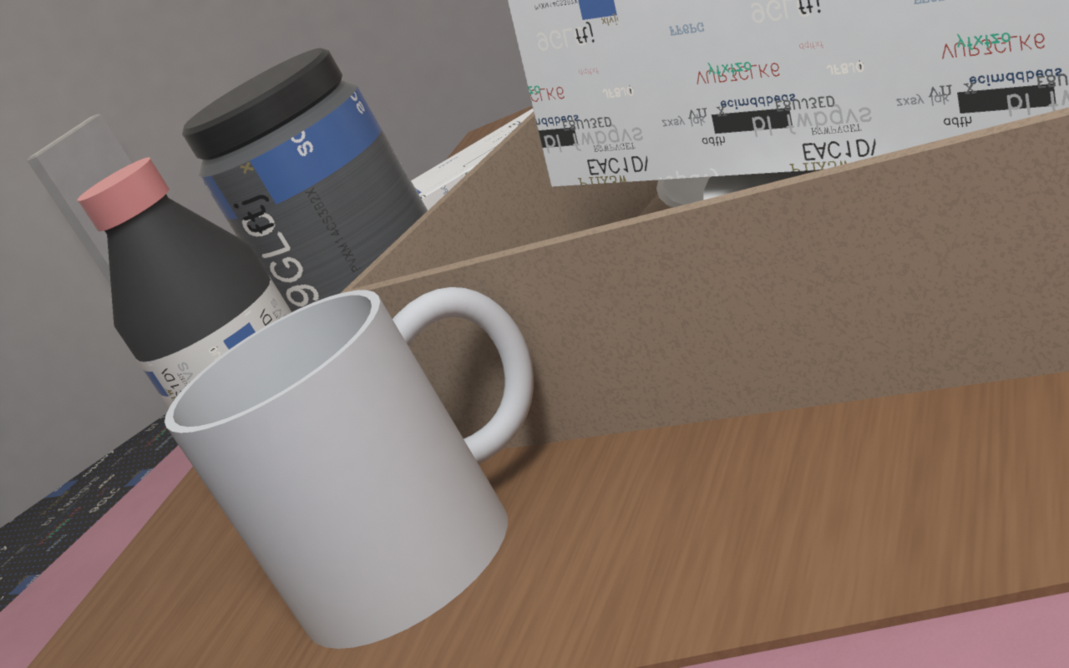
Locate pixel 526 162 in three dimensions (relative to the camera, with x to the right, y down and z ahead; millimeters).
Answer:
(-3, -74, 636)

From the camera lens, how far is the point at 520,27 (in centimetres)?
52.8

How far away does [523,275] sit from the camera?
1.615 feet

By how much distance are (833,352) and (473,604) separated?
13.5 cm

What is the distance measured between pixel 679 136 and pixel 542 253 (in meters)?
0.069

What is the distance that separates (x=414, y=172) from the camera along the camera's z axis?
12.377 ft

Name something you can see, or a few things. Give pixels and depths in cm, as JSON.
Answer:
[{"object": "mug", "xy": [354, 460], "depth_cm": 44.7}]

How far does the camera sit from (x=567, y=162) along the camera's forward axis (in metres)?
0.541

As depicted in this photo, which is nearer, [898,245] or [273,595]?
[898,245]

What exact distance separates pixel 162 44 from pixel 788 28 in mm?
3169

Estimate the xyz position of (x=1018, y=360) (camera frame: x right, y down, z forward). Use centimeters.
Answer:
(13.7, 0.7, 41.7)

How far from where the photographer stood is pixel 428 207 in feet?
2.586

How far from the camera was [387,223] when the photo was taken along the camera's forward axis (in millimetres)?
608

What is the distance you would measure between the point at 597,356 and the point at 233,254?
0.464 feet

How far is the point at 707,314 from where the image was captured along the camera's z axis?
0.463 m

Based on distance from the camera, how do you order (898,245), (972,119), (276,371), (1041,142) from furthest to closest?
(276,371) > (972,119) > (898,245) > (1041,142)

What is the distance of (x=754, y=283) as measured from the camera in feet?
1.467

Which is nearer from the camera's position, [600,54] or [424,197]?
[600,54]
